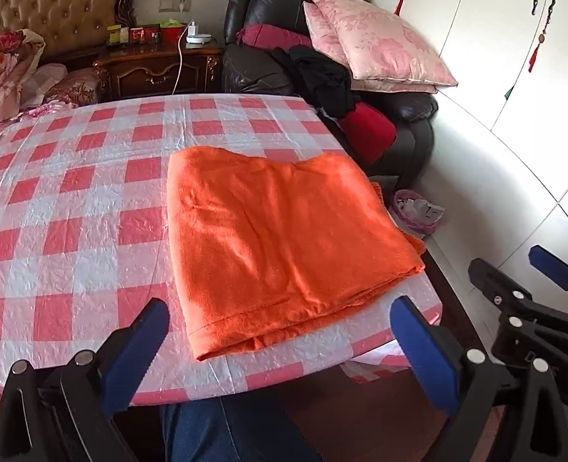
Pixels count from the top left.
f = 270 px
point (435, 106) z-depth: 100 cm
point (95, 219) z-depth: 29 cm
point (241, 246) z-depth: 28 cm
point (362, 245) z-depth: 32 cm
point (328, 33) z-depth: 89 cm
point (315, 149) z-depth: 49 cm
